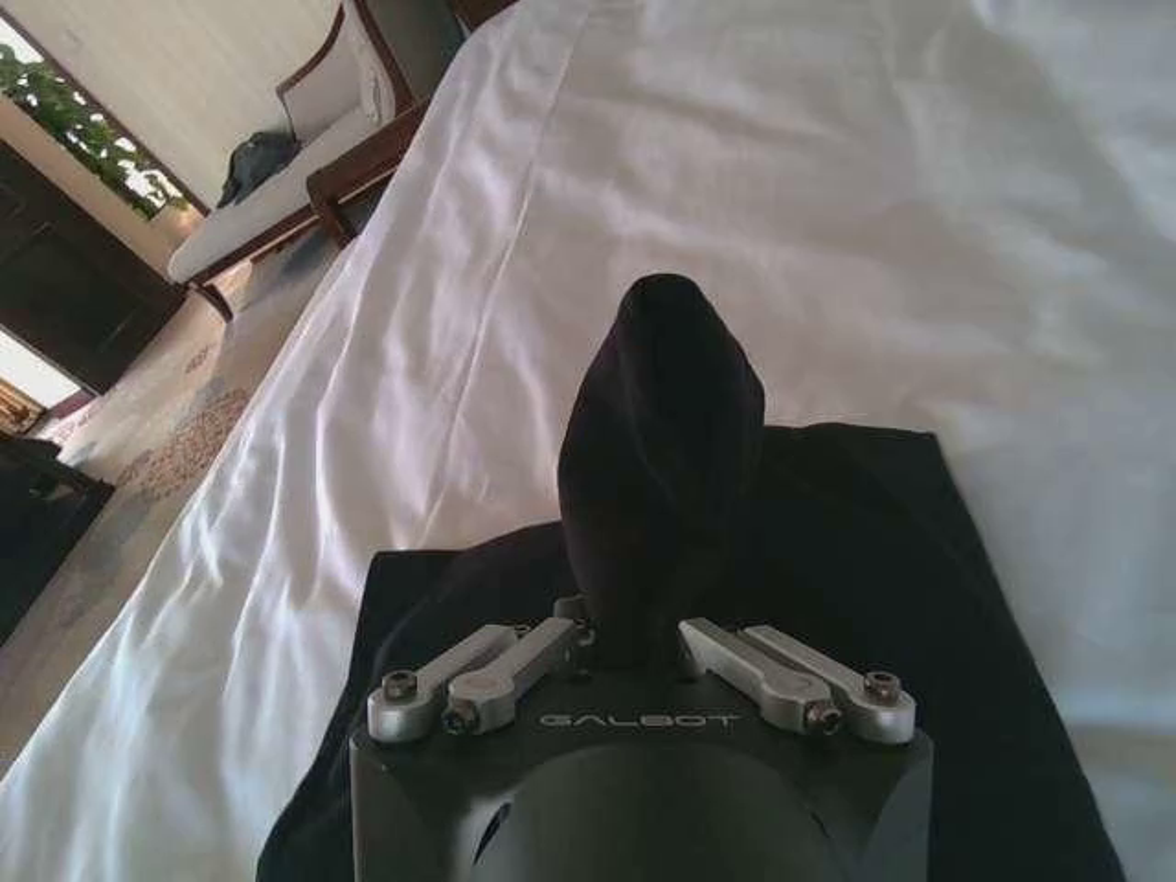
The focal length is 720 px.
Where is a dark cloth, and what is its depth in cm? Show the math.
Location: (260, 157)
Edge pixels: (223, 186), (289, 134)
Apparent span = √((289 − 223)² + (186 − 134)²) = 84 px
Real span ≈ 43.5 cm
Distance = focal length × real span ÷ apparent span = 720 × 43.5 ÷ 84 = 372.9 cm
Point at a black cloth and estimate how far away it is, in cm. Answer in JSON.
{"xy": [831, 533], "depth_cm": 28.2}
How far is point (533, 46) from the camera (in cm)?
104.2
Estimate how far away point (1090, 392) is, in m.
0.281
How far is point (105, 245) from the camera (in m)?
4.438
